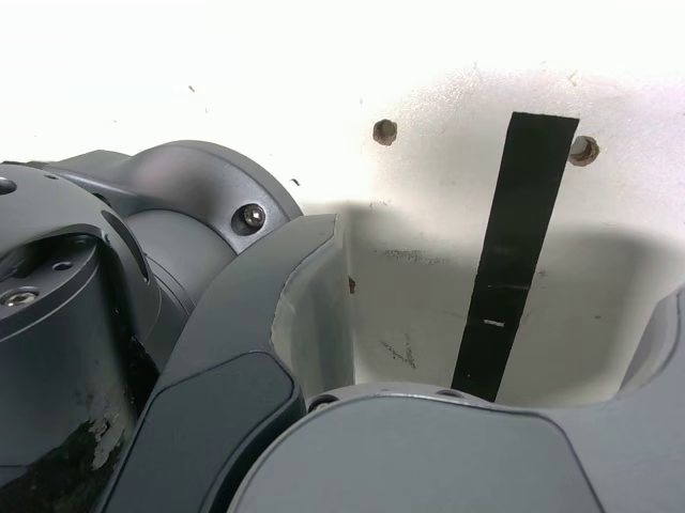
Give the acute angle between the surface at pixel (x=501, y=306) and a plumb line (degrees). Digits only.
89
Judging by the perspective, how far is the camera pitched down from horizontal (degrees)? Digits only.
58
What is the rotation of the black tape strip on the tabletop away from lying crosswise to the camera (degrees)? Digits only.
88
